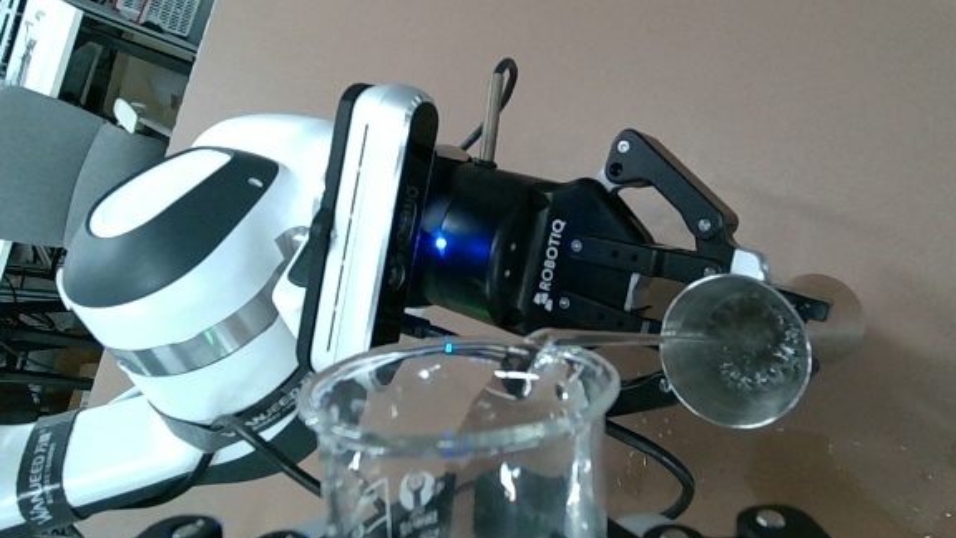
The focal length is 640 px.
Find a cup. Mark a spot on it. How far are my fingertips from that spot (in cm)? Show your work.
Where the fingertips would meet: at (492, 475), depth ≈ 16.4 cm
Cup: at (458, 445), depth ≈ 10.7 cm
Ahead = object depth - fingertip depth = 10.7 - 16.4 = -5.7 cm
Right of the fingertips ≈ -0.2 cm
Down from the fingertips ≈ -2.6 cm
Distance = √(ahead² + right² + down²) = √((-5.7)² + (-0.2)² + (-2.6)²) = 6.3 cm
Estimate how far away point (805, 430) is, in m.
0.401
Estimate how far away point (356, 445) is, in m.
0.107
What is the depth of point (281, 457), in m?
0.321
